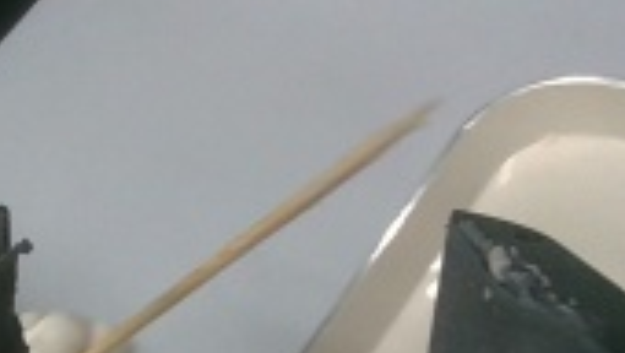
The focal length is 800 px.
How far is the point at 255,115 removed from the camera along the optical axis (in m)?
0.326

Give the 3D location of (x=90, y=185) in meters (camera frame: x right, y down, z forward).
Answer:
(-0.097, 0.004, 0.340)

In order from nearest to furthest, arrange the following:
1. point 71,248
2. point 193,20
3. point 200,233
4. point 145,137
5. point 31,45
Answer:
point 200,233 → point 71,248 → point 145,137 → point 193,20 → point 31,45

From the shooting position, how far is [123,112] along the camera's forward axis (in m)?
0.364

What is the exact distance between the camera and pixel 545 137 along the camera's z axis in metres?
0.261

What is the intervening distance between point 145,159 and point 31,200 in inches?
2.41

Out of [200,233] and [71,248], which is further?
[71,248]

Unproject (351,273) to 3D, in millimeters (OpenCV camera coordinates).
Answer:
(11, 31, 262)

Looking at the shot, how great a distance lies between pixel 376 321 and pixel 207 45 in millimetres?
179

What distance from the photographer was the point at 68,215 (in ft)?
1.093

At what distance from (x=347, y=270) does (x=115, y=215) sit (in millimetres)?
109

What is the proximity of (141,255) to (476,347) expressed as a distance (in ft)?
0.729

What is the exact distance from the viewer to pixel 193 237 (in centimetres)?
29.7

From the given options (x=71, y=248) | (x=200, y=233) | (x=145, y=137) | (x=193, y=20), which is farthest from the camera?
(x=193, y=20)

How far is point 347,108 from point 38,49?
0.211 meters

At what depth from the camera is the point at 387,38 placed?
323mm

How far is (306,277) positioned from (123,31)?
202mm

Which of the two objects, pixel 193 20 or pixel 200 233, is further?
pixel 193 20

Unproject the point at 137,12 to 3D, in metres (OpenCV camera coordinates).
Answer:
(-0.091, -0.085, 0.412)

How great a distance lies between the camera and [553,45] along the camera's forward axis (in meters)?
0.289

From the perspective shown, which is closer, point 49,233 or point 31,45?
point 49,233

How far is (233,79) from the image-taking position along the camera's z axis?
1.134 feet

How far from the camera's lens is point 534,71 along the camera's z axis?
284mm
